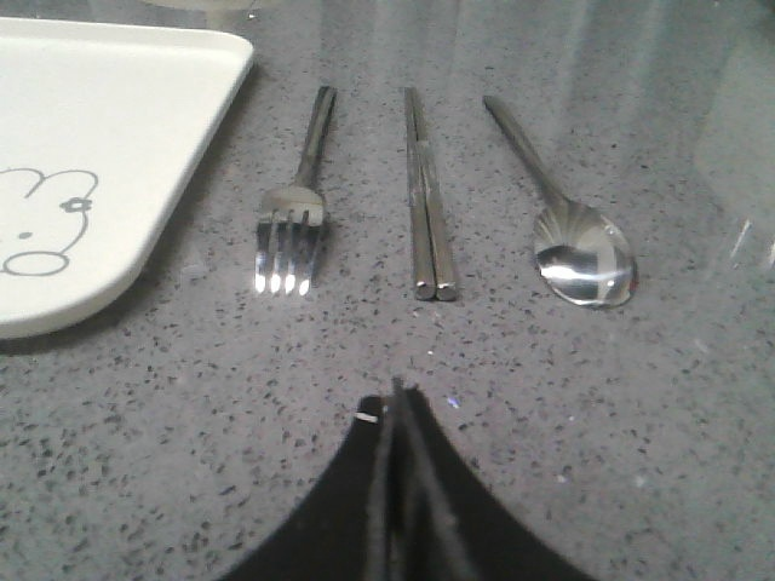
If this shot were displayed mirrored, like a selfie preview, is the fork seen at (293, 218) on the left or right of the spoon seen at (569, 231)? Return JSON.
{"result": "right"}
Which piece, left or right, would the fork seen at (293, 218) land in if the picture were sliced top to bottom at a point between the spoon seen at (569, 231) and the fork seen at (293, 218)? Return JSON.
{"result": "left"}
